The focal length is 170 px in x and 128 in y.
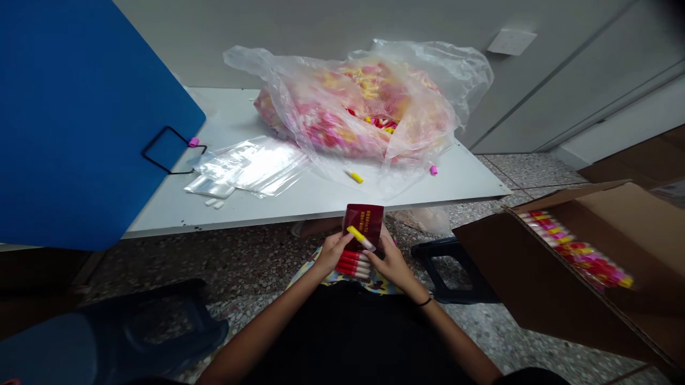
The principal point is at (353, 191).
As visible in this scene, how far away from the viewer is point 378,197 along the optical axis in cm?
45.7

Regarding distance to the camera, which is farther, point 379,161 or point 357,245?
point 379,161

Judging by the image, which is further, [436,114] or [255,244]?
[255,244]

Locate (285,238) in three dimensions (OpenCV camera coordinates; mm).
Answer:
(-394, 362, 976)

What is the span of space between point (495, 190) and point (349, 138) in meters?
0.502

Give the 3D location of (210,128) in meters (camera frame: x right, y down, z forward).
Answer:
(-0.488, -0.287, 0.574)

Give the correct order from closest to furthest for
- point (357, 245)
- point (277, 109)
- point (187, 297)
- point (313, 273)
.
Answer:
point (313, 273) → point (357, 245) → point (277, 109) → point (187, 297)

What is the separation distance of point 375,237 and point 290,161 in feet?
1.203

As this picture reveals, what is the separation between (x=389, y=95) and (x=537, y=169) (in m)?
2.399

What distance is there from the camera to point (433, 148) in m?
0.498

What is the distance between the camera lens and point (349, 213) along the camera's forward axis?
33.6 centimetres

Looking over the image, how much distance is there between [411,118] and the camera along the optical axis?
538mm

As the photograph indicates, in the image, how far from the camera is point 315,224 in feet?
2.417

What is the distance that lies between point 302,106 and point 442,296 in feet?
3.923

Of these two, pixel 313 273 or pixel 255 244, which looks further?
pixel 255 244

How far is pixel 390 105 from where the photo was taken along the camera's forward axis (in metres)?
0.554

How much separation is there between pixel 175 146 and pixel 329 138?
0.423 meters

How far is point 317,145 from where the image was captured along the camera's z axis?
19.48 inches

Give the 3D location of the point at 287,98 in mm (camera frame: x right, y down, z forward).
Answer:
(-169, -318, 432)

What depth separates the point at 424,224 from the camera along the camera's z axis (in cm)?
108.5

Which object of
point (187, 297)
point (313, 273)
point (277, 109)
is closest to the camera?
point (313, 273)

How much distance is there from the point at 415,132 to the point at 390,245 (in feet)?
1.425

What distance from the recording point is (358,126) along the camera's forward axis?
1.549 ft
